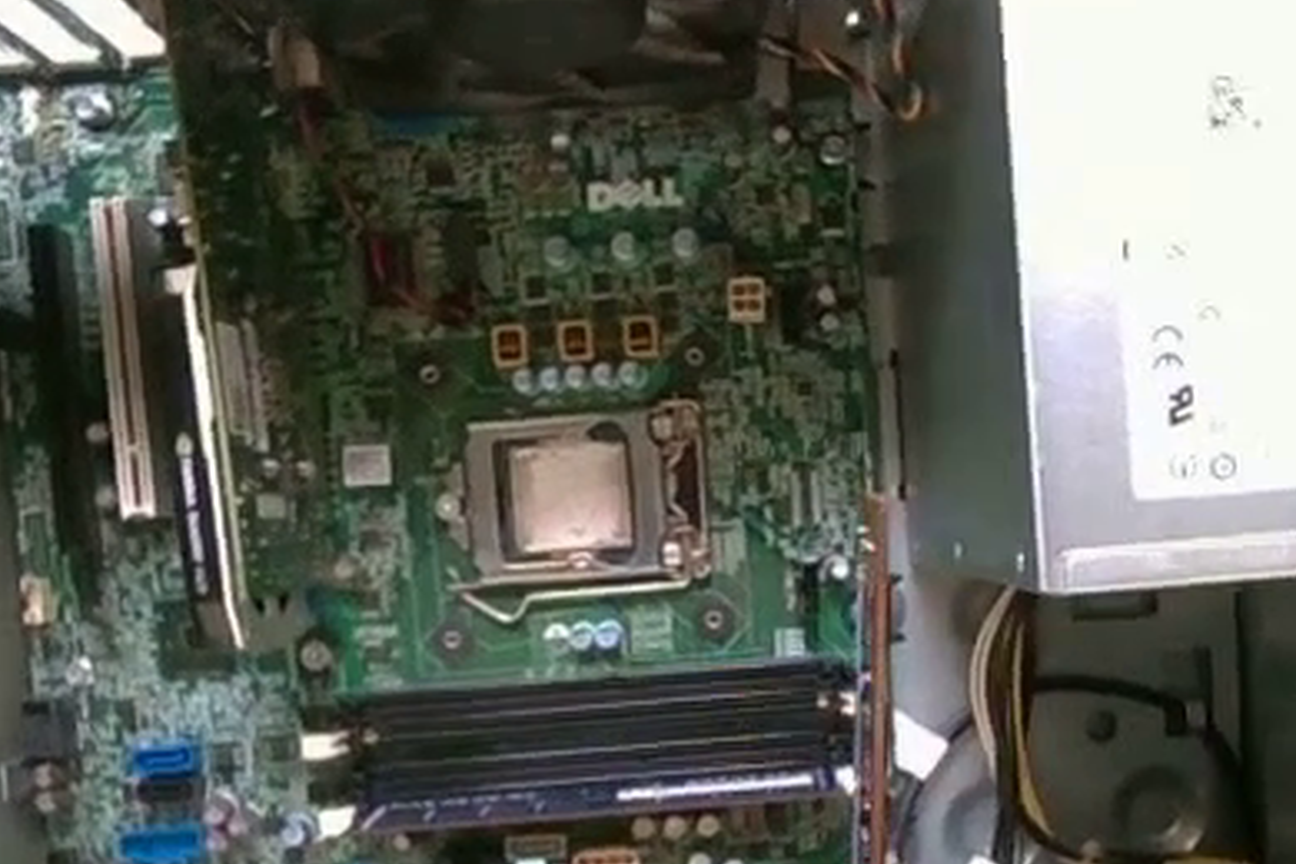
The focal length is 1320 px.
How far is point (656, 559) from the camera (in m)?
0.372
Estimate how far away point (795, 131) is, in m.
0.370
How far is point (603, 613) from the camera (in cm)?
37.8
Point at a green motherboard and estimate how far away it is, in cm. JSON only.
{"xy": [589, 317], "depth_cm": 37.2}
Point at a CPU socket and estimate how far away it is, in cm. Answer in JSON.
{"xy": [576, 500], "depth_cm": 37.0}
